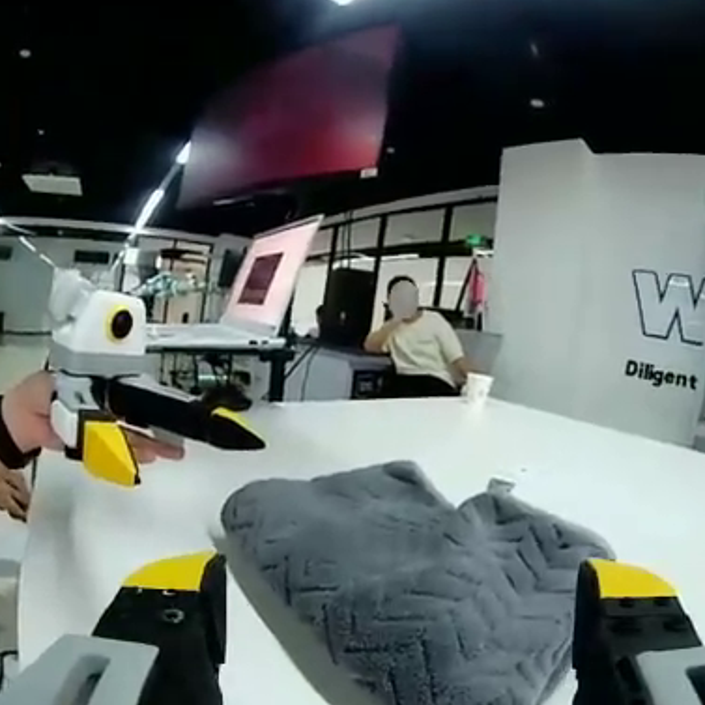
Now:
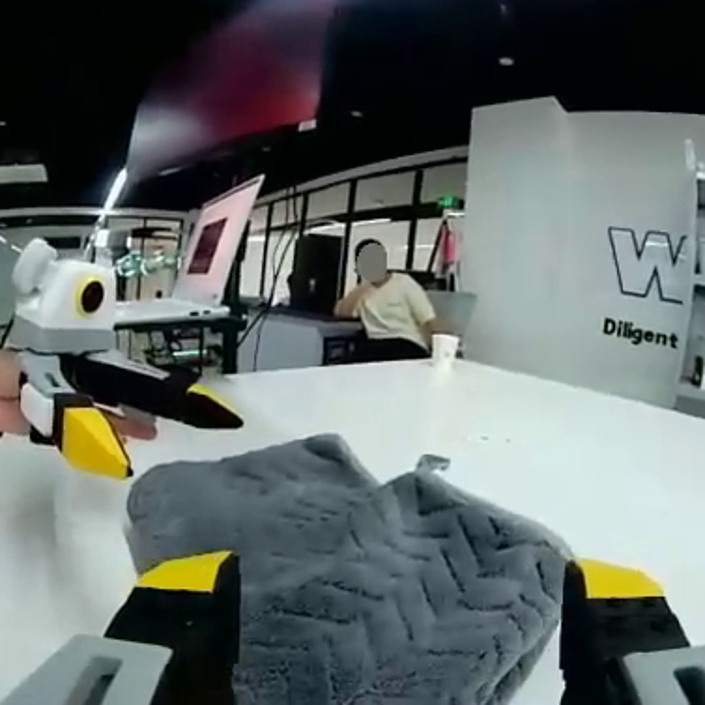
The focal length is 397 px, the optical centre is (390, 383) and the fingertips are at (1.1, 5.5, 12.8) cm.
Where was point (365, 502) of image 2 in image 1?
[450, 516]
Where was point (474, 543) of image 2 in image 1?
[542, 545]
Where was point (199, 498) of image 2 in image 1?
[301, 510]
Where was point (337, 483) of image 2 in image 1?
[417, 502]
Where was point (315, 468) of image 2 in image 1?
[395, 489]
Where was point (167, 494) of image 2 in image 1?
[268, 506]
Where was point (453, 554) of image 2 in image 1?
[526, 553]
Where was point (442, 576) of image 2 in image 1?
[520, 569]
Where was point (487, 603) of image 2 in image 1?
[556, 588]
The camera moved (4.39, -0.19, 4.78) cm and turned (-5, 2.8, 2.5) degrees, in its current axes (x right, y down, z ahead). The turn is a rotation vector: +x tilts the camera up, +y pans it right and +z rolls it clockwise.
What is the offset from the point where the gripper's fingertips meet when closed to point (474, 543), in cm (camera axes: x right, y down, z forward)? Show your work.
Same point in image 1: (542, 545)
Lens distortion: too large to triangulate
Estimated depth ≈ 17.3 cm
Right of the camera ≈ 4.0 cm
Down from the camera ≈ 7.6 cm
Offset = (right, down, depth) - fingertips = (4.0, 7.6, 17.3) - (1.1, 5.5, 12.8) = (2.9, 2.1, 4.5) cm
If I closed now, would that point be between the fingertips? no
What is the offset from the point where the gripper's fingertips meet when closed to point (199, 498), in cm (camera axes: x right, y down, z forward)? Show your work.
Same point in image 1: (301, 510)
Lens distortion: too large to triangulate
Estimated depth ≈ 20.6 cm
Right of the camera ≈ -11.2 cm
Down from the camera ≈ 6.8 cm
Offset = (right, down, depth) - fingertips = (-11.2, 6.8, 20.6) - (1.1, 5.5, 12.8) = (-12.3, 1.3, 7.8) cm
If I closed now, would that point be between the fingertips? no
